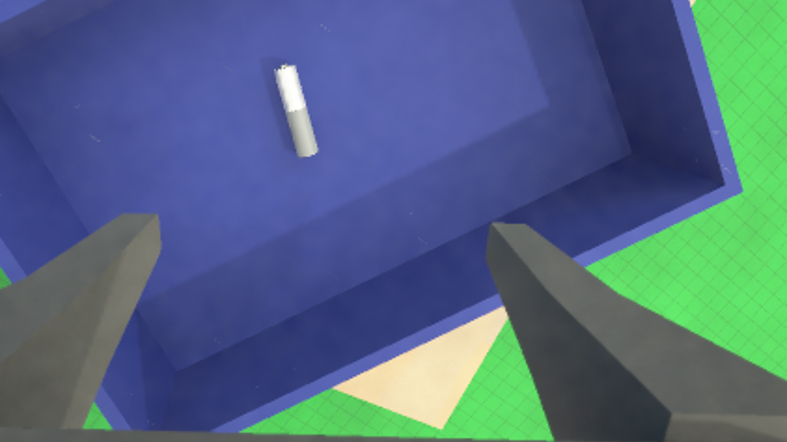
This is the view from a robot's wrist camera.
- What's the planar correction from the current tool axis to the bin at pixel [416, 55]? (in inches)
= 1.7 to the right, then 0.3 up
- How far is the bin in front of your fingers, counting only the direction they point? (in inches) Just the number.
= 7.0
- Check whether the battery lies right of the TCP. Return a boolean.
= False
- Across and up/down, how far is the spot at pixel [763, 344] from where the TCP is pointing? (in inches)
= 10.4 to the right, then 6.6 down
